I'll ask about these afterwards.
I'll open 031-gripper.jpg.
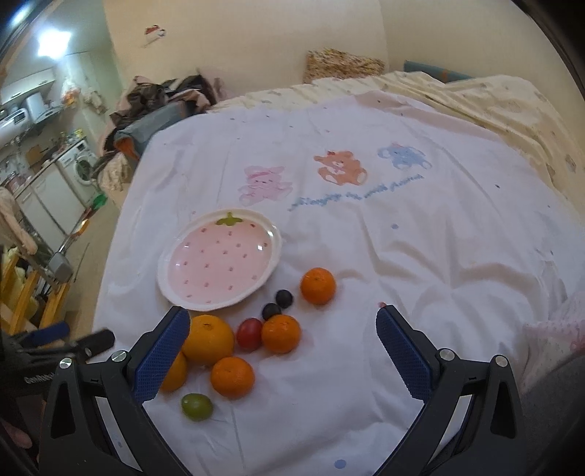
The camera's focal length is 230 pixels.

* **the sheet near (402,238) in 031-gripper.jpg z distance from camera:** 0.292 m
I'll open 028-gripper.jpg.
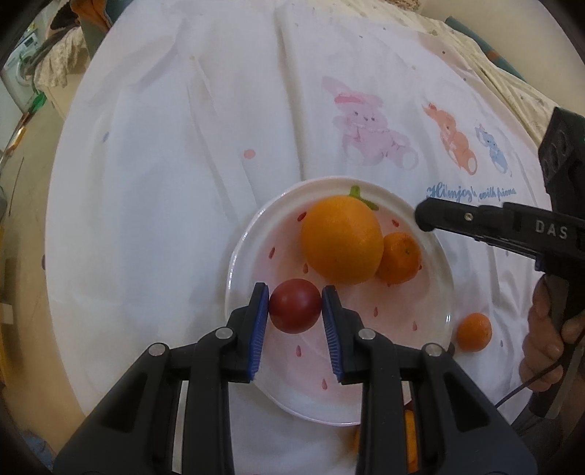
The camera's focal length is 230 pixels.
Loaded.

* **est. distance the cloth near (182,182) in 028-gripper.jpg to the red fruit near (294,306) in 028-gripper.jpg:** 0.129 m
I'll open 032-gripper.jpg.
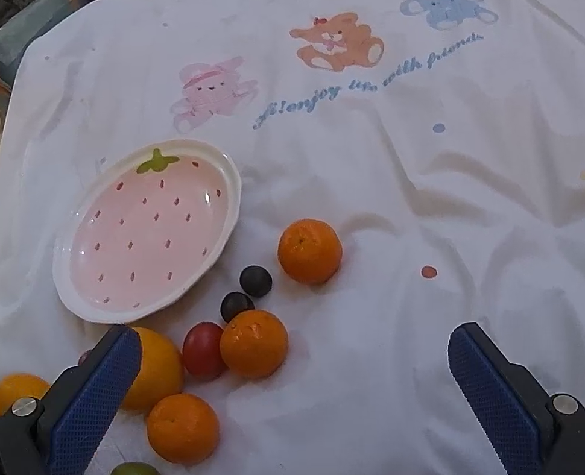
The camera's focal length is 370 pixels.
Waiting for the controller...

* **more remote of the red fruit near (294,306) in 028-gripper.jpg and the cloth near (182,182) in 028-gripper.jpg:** The cloth
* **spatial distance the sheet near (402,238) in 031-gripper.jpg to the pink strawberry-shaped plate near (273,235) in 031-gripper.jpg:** 0.193 m
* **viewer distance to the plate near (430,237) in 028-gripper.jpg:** 0.188 m
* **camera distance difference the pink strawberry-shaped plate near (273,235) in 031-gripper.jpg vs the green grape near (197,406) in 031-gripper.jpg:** 0.174 m
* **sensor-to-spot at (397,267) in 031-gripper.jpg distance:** 0.266 m
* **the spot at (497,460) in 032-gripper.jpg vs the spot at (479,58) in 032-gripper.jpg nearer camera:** The spot at (497,460) in 032-gripper.jpg
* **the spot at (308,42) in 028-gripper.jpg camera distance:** 0.271 m
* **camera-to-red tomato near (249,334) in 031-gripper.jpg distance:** 0.231 m
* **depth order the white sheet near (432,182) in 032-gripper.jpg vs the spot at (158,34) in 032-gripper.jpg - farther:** The spot at (158,34) in 032-gripper.jpg
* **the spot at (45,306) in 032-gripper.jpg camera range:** 0.290 m
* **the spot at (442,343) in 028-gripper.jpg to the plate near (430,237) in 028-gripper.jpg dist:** 0.101 m
